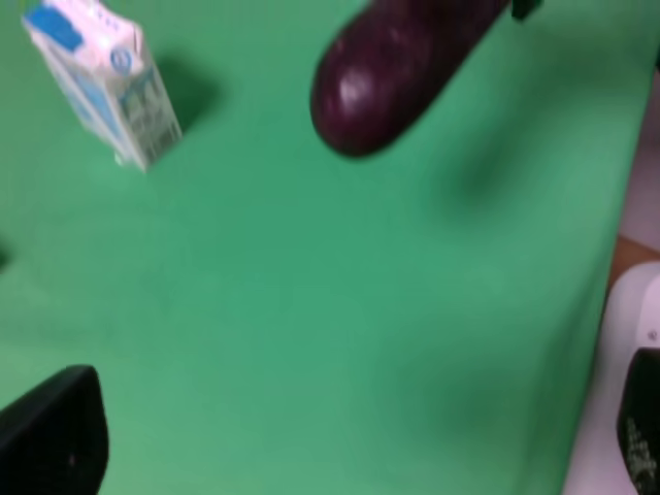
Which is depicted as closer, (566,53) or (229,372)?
(229,372)

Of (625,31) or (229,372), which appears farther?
(625,31)

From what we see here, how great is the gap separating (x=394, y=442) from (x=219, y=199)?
0.19m

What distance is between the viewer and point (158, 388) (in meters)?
0.38

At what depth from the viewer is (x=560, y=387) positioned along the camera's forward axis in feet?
1.24

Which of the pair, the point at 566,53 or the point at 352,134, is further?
the point at 566,53

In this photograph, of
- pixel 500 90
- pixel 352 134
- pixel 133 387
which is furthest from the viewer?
pixel 500 90

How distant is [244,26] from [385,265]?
218mm

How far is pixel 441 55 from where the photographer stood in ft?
0.55

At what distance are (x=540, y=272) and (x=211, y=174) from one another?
228mm

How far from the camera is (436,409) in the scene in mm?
370

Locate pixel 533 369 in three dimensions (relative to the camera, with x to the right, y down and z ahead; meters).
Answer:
(0.124, 0.076, 0.381)

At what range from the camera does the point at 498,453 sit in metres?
0.36

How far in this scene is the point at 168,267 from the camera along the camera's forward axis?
15.97 inches

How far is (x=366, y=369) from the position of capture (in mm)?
379

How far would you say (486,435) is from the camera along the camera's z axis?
0.36 metres

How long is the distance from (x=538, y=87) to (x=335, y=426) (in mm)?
288

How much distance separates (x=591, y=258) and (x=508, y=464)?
146mm

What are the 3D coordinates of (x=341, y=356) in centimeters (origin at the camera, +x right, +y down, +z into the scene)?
(0.8, 6.9, 38.2)

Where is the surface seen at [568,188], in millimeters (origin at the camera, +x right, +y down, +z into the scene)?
(164, -38, 432)

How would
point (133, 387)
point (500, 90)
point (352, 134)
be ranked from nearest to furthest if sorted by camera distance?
point (352, 134)
point (133, 387)
point (500, 90)

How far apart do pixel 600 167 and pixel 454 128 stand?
0.341ft

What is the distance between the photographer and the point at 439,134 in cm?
44.9
